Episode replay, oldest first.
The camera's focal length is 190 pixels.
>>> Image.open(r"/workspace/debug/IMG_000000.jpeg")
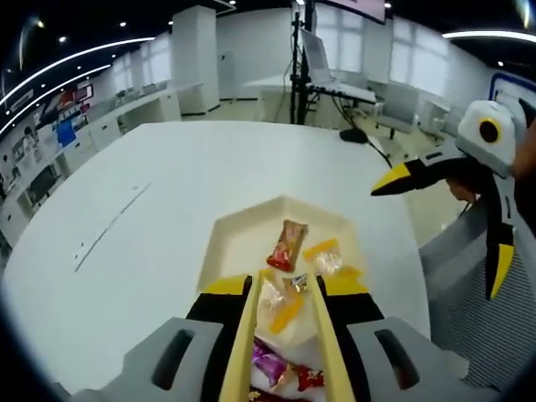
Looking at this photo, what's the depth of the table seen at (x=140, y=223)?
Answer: ~31.0 centimeters.
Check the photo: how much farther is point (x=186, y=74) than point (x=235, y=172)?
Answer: ~283.4 centimeters.
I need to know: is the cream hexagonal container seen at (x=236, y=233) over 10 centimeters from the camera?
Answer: Yep.
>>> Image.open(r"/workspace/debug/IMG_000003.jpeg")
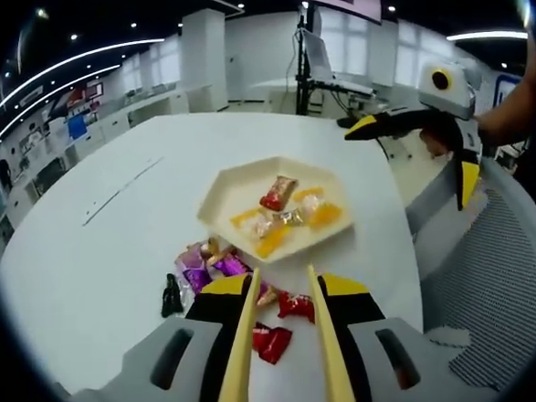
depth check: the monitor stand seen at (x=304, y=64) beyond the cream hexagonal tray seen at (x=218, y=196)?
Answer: Yep.
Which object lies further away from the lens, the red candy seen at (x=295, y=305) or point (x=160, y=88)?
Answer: Point (x=160, y=88).
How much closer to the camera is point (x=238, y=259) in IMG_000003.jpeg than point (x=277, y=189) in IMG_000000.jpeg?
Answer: 17.1 centimeters.
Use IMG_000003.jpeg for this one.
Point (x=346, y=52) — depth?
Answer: ~306.1 centimeters.
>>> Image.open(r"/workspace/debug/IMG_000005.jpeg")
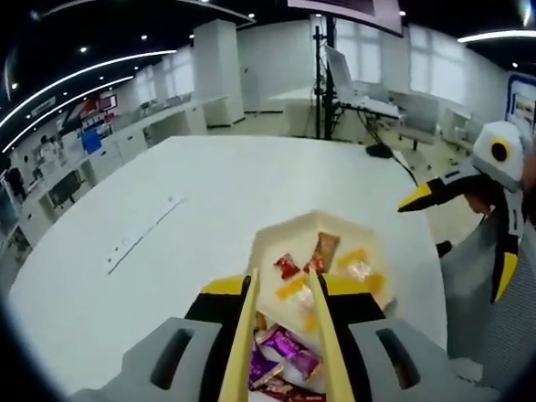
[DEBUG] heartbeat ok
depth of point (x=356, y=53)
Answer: ~291.3 centimeters.
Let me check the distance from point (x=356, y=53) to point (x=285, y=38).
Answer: ~163.7 centimeters.
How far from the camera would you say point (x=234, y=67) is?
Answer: ~348.6 centimeters.
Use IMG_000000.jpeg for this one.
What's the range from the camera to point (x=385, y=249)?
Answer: ~25.2 centimeters.
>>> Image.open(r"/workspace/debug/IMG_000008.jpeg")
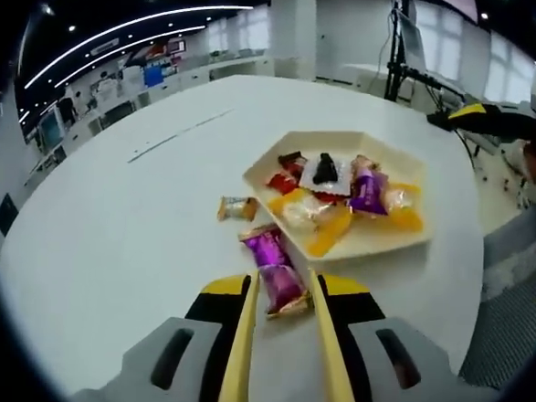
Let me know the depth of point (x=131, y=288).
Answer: ~14.4 centimeters.
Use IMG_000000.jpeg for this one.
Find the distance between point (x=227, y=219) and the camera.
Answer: ~27.7 centimeters.
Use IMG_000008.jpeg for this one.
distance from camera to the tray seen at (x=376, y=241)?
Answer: ~15.7 centimeters.
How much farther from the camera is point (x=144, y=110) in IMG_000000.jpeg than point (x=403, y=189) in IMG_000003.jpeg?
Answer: 79.2 centimeters.
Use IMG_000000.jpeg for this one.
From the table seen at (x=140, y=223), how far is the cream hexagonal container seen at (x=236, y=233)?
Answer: ~20.1 centimeters.
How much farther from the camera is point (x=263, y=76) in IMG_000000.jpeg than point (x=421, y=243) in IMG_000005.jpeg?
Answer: 355.5 centimeters.
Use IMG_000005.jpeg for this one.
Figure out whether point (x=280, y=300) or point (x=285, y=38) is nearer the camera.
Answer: Point (x=280, y=300).
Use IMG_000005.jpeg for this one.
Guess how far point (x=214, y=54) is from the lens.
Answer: ~304.3 centimeters.
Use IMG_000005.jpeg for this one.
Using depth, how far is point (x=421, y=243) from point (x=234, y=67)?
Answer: ~454.8 centimeters.
